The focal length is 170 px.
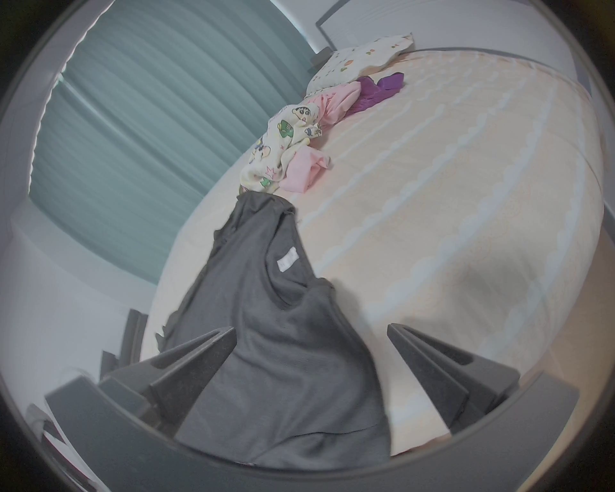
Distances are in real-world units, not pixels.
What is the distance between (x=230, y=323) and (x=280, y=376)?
12.0cm

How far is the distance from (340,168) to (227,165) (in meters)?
1.523

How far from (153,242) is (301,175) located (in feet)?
7.363

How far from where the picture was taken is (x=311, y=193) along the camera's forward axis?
0.863 ft

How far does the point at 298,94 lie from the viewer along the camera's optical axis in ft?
3.846

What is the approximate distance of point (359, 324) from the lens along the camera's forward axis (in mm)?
127

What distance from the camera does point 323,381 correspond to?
0.116 metres

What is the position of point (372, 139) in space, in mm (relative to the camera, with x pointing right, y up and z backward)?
(112, 181, -241)

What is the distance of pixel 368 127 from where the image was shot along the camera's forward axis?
0.882ft

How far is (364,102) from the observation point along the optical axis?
312 mm

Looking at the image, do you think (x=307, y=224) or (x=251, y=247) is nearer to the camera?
(x=307, y=224)

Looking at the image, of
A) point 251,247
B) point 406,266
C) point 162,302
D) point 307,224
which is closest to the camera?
point 406,266

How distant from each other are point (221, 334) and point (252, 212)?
0.281 meters

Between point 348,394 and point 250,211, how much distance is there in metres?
0.326

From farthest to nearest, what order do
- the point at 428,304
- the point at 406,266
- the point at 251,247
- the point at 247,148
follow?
the point at 247,148
the point at 251,247
the point at 406,266
the point at 428,304

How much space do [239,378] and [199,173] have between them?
67.53 inches

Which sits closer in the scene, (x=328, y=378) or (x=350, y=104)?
(x=328, y=378)

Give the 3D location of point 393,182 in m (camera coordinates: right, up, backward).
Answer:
(0.102, 0.075, -0.176)

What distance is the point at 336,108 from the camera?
1.064 ft

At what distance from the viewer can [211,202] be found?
0.801 meters

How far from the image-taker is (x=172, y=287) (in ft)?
1.829

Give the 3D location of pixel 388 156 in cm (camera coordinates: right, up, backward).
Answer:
(11.4, 12.6, -20.1)

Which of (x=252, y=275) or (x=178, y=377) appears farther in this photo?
(x=252, y=275)
